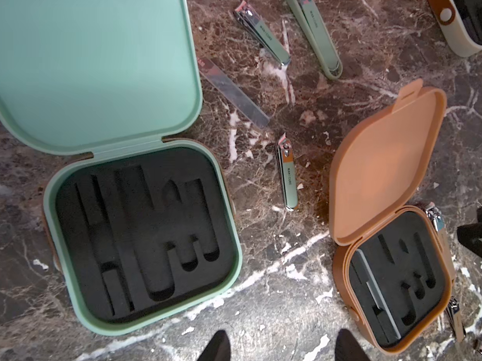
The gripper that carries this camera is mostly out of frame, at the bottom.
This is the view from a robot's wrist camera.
(1) The file near (234, 91): nearer than 10 cm to the end effector's fingertips?
Solution: No.
(2) The mint case near (144, 236): nearer than 24 cm to the end effector's fingertips?
Solution: Yes.
